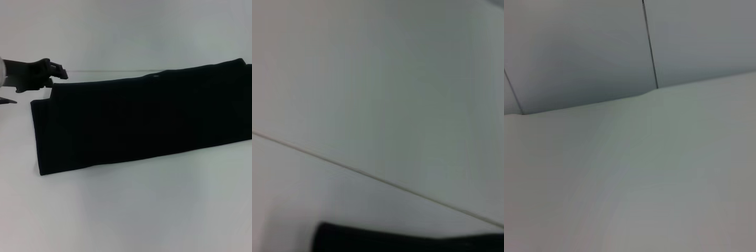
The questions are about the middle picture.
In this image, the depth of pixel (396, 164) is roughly 0.373m.
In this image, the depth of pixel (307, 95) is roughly 0.353m.
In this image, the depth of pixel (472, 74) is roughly 0.574m.
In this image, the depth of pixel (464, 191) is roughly 0.415m.
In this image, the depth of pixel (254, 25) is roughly 0.362m.
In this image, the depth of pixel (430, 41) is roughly 0.551m.
